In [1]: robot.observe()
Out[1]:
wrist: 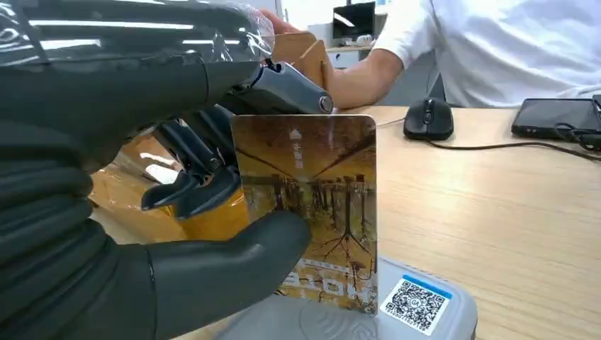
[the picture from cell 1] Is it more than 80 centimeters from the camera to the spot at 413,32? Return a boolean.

False

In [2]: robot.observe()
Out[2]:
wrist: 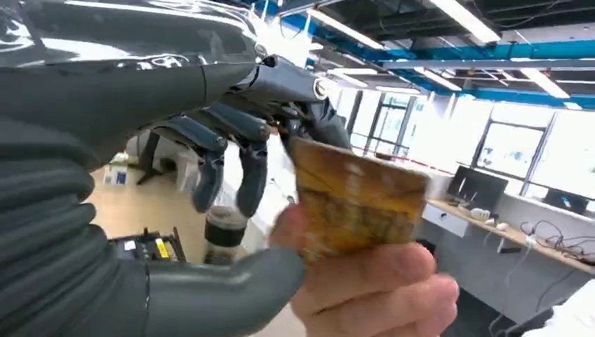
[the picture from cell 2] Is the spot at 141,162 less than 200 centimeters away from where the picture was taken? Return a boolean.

True

